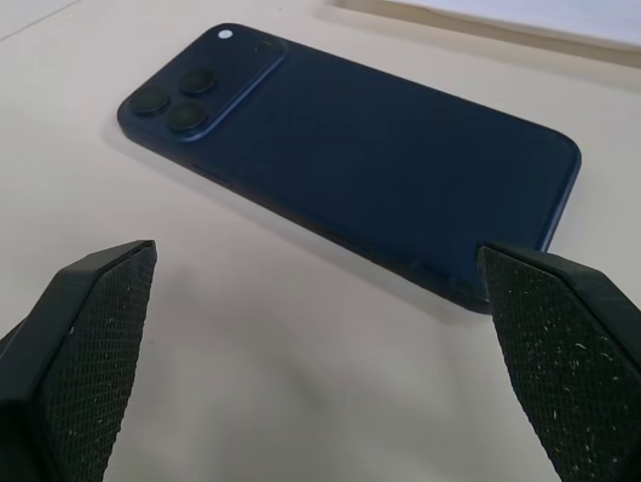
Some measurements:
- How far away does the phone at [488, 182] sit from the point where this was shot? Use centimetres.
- roughly 15.1 cm
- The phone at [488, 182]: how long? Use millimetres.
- roughly 156 mm
